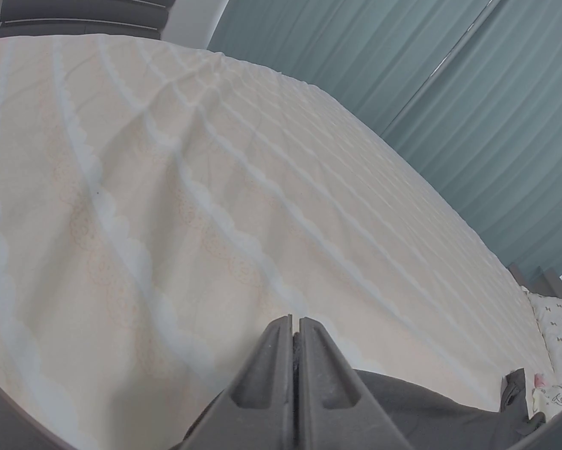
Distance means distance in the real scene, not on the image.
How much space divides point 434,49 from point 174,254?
1639 millimetres

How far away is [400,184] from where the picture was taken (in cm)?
55.8

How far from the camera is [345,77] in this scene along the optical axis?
1275 millimetres

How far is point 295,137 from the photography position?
14.56 inches

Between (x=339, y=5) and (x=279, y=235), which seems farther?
(x=339, y=5)

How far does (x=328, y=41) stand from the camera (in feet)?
4.043

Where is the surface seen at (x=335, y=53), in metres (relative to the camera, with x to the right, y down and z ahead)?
(0.364, -1.180, 1.245)

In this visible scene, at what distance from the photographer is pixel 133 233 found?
0.118 meters

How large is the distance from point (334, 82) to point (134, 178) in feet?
5.223

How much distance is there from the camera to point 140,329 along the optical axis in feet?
0.303

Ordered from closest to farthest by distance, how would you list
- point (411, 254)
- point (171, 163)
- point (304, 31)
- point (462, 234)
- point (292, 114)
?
point (171, 163), point (411, 254), point (292, 114), point (462, 234), point (304, 31)

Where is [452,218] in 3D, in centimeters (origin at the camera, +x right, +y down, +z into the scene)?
(66.3, -1.6, 71.8)

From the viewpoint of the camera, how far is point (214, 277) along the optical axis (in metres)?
0.139

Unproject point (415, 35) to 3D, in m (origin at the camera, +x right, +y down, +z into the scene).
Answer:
(0.816, -1.155, 0.925)

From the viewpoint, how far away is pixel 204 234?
15.4cm

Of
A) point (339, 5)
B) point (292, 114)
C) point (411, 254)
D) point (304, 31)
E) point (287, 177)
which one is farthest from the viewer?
point (304, 31)

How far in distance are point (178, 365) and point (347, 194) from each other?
0.298m

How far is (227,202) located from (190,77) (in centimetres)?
28.6

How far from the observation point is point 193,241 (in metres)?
0.147

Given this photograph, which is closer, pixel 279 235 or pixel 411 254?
pixel 279 235

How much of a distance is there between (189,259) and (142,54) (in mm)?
394

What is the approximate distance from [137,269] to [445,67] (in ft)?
5.333

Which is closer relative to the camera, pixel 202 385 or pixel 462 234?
pixel 202 385
